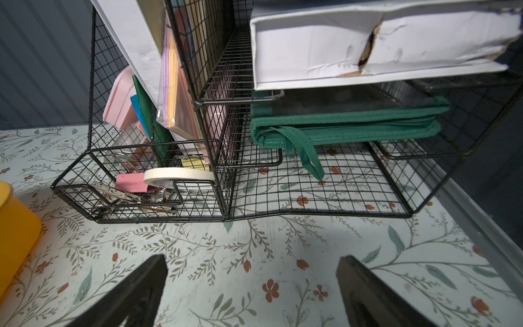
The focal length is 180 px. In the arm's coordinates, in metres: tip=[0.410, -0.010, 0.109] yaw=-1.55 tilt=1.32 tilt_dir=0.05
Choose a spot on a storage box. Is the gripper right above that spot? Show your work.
Storage box: at (318, 44)
Spot straight below the gripper: (263, 316)
Offset right in the picture ≈ 0.049 m
Offset up in the picture ≈ 0.102 m
Picture right, in the arm's axes = (cos(yaw), sin(yaw)) = (cos(-1.55), sin(-1.55)) = (0.021, -1.000)
Picture up, in the arm's axes = (-sin(yaw), cos(yaw)) = (1.000, 0.021)
Move = offset right × picture right + offset up × picture up = 0.049 × (0.021, -1.000) + 0.102 × (1.000, 0.021) = (0.103, -0.047) m
Goal = tip + move = (0.410, -0.010) + (0.103, -0.047) = (0.513, -0.057) m
Distance to move = √(0.103² + (-0.047)²) = 0.113 m
Lined up (within 0.02 m)? 0.113 ≥ 0.02, so no
